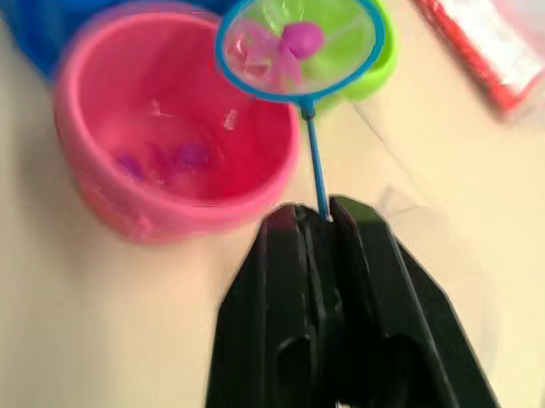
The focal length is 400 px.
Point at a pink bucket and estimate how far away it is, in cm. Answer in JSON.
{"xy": [175, 155], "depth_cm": 24.3}
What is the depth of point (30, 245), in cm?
20.5
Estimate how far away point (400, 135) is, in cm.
38.6
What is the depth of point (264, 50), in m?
0.179
